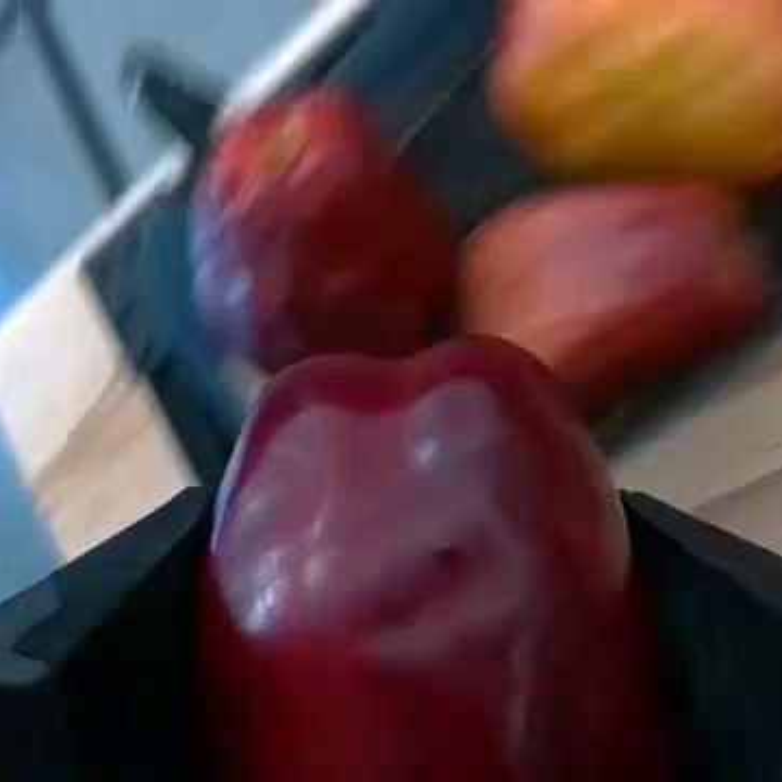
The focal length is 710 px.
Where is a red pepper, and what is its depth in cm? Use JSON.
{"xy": [429, 650], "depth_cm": 6.8}
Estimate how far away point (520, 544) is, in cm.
7.1
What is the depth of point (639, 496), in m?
0.10
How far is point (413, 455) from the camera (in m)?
0.08
